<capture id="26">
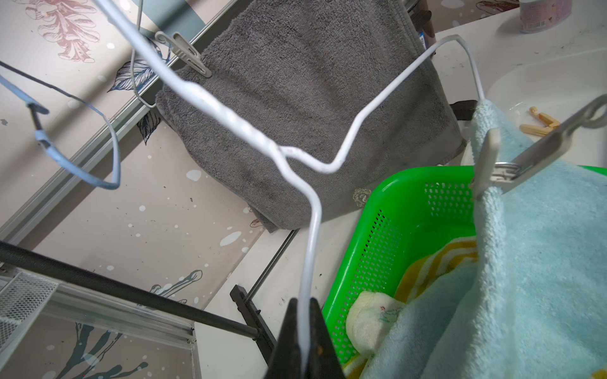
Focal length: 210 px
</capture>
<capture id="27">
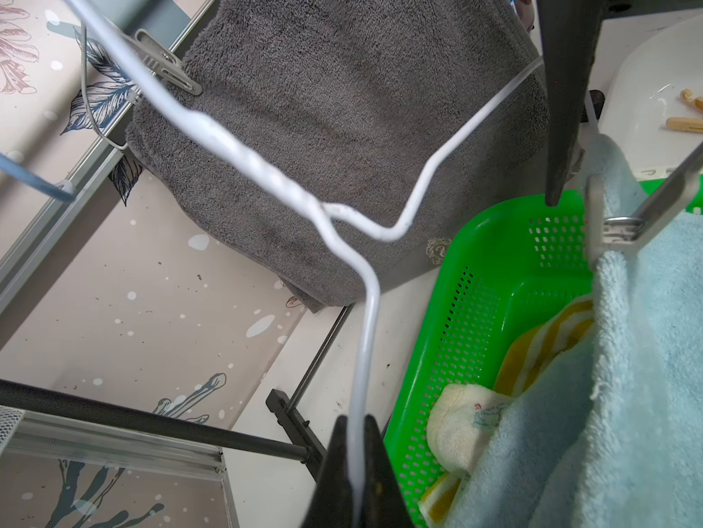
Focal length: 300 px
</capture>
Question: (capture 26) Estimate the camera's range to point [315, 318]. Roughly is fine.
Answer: Roughly 8 cm from the viewpoint.

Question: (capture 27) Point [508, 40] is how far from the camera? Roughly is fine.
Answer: About 26 cm from the camera.

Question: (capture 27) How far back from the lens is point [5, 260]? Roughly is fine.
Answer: The depth is 40 cm.

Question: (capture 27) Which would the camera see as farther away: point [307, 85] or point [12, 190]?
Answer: Point [12, 190] is the more distant one.

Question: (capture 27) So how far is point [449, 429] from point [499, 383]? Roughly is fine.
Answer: Estimated: 9 cm.

